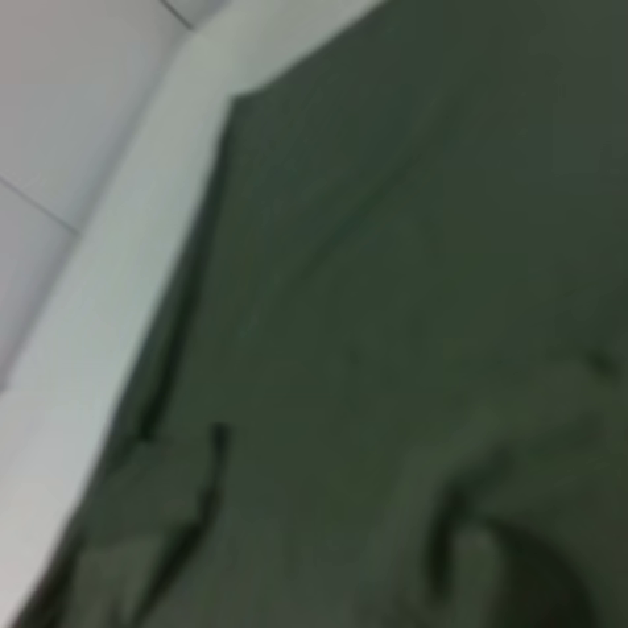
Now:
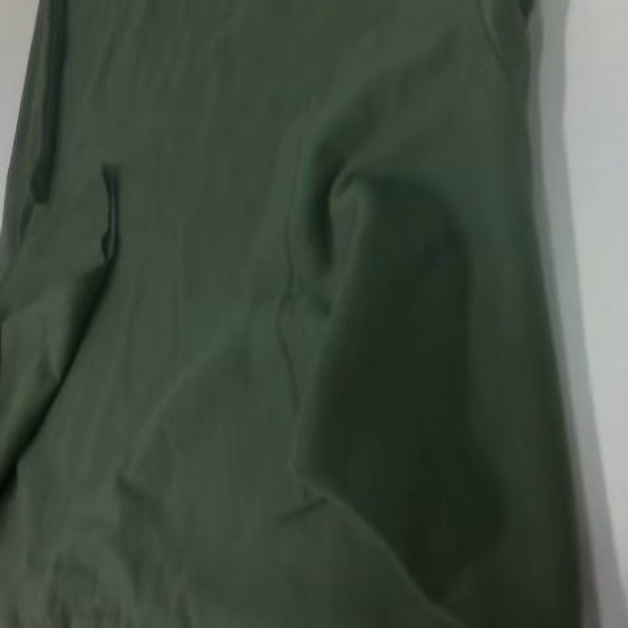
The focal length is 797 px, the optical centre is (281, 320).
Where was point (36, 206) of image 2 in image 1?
[136, 442]
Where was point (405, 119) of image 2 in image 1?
[539, 476]
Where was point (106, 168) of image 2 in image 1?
[215, 425]
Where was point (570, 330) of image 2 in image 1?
out of view
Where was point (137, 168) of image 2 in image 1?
[248, 433]
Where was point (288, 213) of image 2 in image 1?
[405, 533]
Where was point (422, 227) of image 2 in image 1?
[554, 598]
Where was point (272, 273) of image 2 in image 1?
[380, 592]
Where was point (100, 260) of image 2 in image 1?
[195, 517]
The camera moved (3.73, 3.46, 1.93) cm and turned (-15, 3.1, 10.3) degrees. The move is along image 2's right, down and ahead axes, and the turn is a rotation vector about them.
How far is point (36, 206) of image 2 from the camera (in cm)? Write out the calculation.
In image 1: (136, 442)
Lens distortion: small
Corrected for the turn = (136, 442) rotated by (15, -3.1, -10.3) degrees = (98, 261)
Shift in x = 98 - 36 = 62 px
Pixels from centre = 98 - 281 = -183 px
Depth = (focal length * move right - pixels from centre * move ahead) / shift = (797 * 3.73 - (-183) * 1.93) / 62 = (2972.81 - (-353.19)) / 62 = 3326 / 62 = 53.6 cm
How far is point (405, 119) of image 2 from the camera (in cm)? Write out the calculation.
In image 1: (539, 476)
Lens distortion: small
Corrected for the turn = (539, 476) rotated by (15, -3.1, -10.3) degrees = (495, 222)
Shift in y = 222 - 119 = 103 px
Pixels from centre = 222 - 320 = -98 px
Depth = (focal length * move down - pixels from centre * move ahead) / shift = (797 * 3.46 - (-98) * 1.93) / 103 = (2757.62 - (-189.14)) / 103 = 2946.76 / 103 = 28.6 cm
